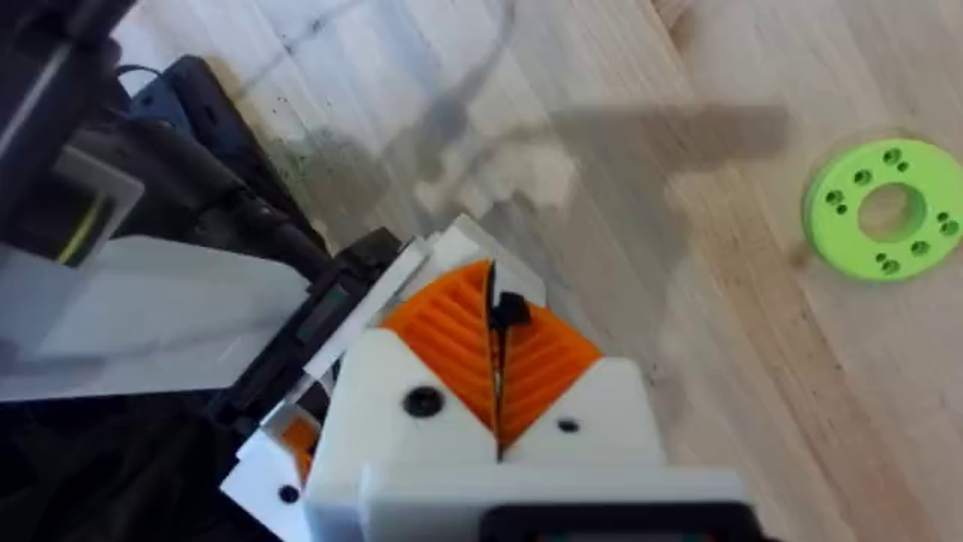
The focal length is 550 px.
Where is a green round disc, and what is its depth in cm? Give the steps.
Position in the image: (905, 163)
Edges: (883, 140), (883, 280)
Size in the image = 280 − 140 = 140 px
Actual size ≈ 8.7 cm
Depth = focal length × actual size ÷ size in the image = 550 × 8.7 ÷ 140 = 34.2 cm
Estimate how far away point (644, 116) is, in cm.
36.7
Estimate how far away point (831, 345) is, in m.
0.380
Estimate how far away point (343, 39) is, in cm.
38.9
